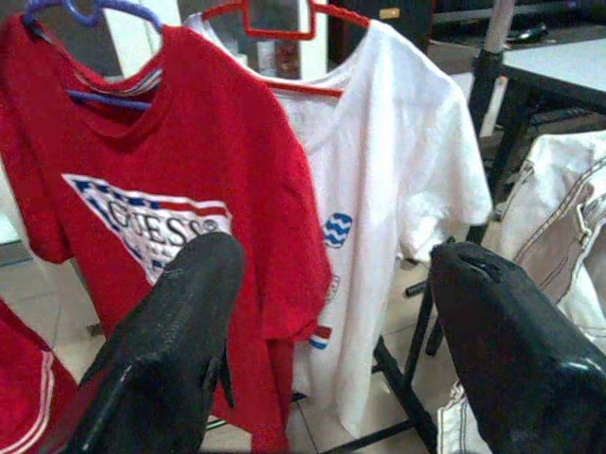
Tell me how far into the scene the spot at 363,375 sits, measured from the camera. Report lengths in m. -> 0.576m
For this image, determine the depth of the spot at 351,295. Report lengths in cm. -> 50.1cm
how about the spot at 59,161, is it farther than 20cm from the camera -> Yes
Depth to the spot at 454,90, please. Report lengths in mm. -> 325mm
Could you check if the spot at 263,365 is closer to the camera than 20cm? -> No
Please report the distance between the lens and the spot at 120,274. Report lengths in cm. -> 51.0cm
